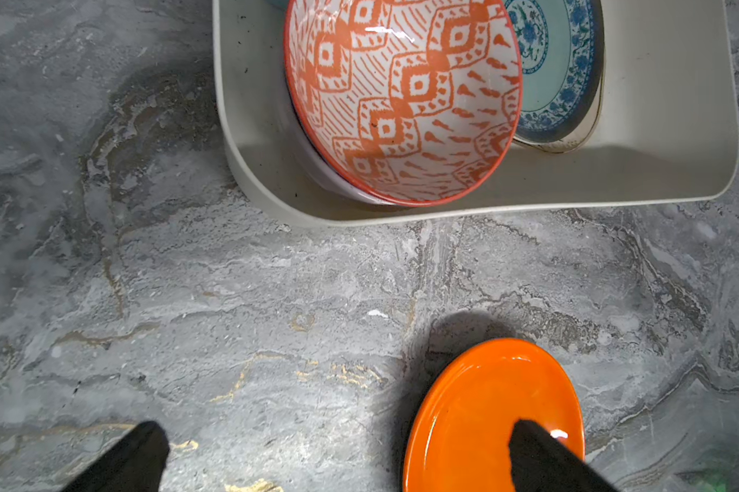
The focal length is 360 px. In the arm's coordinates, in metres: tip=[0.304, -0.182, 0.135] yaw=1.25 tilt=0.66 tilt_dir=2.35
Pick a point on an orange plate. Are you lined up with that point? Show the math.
Orange plate: pixel (505, 382)
Going straight down, the gripper lands at: (263, 351)
Offset right in the picture ≈ 0.169 m
Offset up in the picture ≈ -0.029 m
Picture right, in the arm's axes = (cos(yaw), sin(yaw)) = (cos(1.25), sin(1.25)) = (0.315, 0.949)
Picture up, in the arm's axes = (-sin(yaw), cos(yaw)) = (-0.949, 0.315)
Move = offset right · picture right + offset up · picture up = 0.169 · (0.315, 0.949) + (-0.029) · (-0.949, 0.315) = (0.081, 0.151) m
Target = tip + move = (0.304, -0.182) + (0.081, 0.151) = (0.385, -0.031) m
Length of the move = √(0.081² + 0.151²) = 0.171 m
Lined up (within 0.02 m)? 0.171 ≥ 0.02, so no
